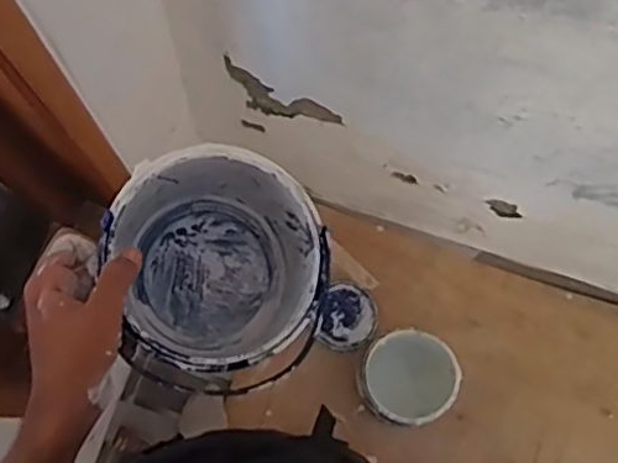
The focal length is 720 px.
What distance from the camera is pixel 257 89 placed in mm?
1227

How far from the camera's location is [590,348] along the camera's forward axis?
179.1 centimetres

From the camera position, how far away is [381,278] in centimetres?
176.1

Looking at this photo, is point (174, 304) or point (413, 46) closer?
point (174, 304)

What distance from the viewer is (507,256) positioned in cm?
163.7

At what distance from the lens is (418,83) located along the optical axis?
1.023 m

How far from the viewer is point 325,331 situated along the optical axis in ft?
5.597

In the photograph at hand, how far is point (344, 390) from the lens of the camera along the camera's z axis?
1.659m

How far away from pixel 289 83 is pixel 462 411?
2.912ft

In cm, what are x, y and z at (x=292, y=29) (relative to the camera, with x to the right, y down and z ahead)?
(-2.4, -29.3, 103.6)

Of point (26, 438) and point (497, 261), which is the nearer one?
point (26, 438)

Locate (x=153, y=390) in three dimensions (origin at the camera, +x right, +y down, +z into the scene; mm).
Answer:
(-371, 381, 1699)

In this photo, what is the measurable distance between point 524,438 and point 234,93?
0.986 m

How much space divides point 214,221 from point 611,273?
111.3 centimetres

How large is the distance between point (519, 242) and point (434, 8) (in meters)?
0.807

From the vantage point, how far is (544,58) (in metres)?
0.886

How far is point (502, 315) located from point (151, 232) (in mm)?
1194

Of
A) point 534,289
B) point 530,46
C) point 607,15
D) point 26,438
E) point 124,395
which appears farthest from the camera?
point 534,289

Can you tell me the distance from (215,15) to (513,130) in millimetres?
467

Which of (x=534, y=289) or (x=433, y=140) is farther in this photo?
(x=534, y=289)

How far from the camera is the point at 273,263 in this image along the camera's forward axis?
671 mm

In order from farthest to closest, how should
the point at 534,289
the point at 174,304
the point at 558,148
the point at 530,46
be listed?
the point at 534,289 > the point at 558,148 > the point at 530,46 > the point at 174,304

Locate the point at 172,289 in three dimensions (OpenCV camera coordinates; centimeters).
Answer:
(-12.5, 5.3, 65.2)
